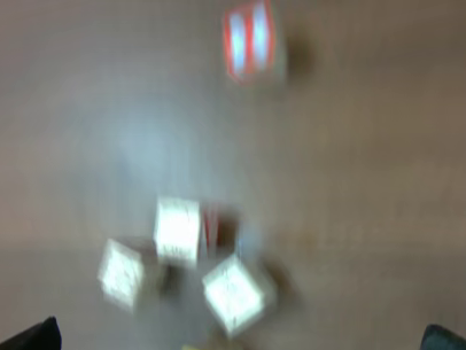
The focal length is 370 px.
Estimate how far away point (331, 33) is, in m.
0.236
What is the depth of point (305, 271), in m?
0.236
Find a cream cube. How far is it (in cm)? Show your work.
Position in the image: (239, 285)
Opposite edges: (213, 310), (264, 273)
Span in the image = sqrt((264 - 213)**2 + (310 - 273)**2) = 63 px
True span ~ 4.1 cm
Depth = focal length * true span / span in the image = 370 * 4.1 / 63 = 24.1 cm
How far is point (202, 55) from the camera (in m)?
0.271
